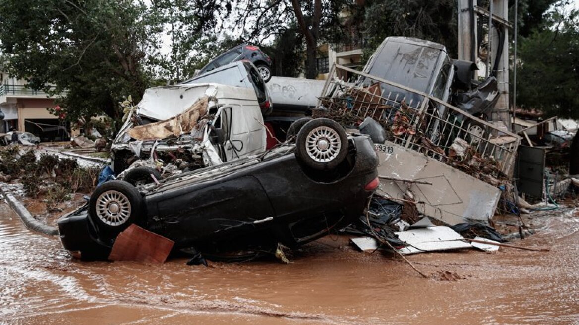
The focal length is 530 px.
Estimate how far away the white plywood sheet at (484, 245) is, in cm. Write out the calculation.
Opposite edges: (471, 242), (498, 250)
Real size ≈ 35.7 cm
Apparent size = √((498 − 471)² + (250 − 242)²) = 28 px
Depth = focal length × real size ÷ apparent size = 530 × 35.7 ÷ 28 = 675.8 cm
